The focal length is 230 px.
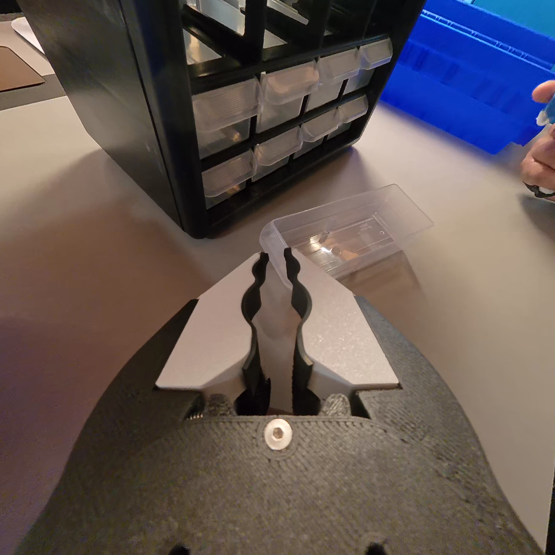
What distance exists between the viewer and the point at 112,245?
190 millimetres

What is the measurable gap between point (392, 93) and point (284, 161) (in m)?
0.30

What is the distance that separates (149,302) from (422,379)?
0.17 meters

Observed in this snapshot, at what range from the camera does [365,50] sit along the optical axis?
0.20 meters

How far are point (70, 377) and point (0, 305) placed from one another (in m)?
0.07

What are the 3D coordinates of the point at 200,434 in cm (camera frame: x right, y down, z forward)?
(-1.7, 3.4, 5.0)

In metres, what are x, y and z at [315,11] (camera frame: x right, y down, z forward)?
(0.025, -0.176, 0.154)

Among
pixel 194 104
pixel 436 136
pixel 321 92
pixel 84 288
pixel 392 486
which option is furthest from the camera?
pixel 436 136

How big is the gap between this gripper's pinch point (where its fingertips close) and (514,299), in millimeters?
256

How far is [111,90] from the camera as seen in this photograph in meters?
0.13

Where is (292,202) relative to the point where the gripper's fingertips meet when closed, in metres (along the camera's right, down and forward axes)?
(0.016, -0.064, 0.096)

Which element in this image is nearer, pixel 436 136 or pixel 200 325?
pixel 200 325

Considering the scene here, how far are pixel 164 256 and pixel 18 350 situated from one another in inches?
4.10

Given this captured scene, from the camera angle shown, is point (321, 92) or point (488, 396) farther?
point (321, 92)

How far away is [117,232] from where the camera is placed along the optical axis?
0.643ft

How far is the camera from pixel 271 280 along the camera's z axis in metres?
0.20

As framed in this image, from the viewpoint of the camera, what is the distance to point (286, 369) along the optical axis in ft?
0.55

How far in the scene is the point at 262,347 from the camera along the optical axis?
0.562 feet

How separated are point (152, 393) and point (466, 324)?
0.832 ft

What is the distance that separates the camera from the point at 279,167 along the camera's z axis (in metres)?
0.24

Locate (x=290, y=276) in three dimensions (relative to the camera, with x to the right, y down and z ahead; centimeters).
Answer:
(0.7, -0.1, 13.1)

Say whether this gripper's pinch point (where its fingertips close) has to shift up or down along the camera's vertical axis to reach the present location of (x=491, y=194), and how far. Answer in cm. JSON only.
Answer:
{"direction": "up", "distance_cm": 9.8}

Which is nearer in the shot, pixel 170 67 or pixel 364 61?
pixel 170 67

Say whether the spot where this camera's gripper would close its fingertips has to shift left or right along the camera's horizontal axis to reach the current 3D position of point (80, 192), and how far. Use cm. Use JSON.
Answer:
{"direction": "left", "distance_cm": 17.6}

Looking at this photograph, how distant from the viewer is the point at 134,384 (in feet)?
0.21

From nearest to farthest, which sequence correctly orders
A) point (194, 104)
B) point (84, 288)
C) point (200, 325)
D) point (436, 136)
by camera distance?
point (200, 325)
point (194, 104)
point (84, 288)
point (436, 136)

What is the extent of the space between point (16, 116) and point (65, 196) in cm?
12.9
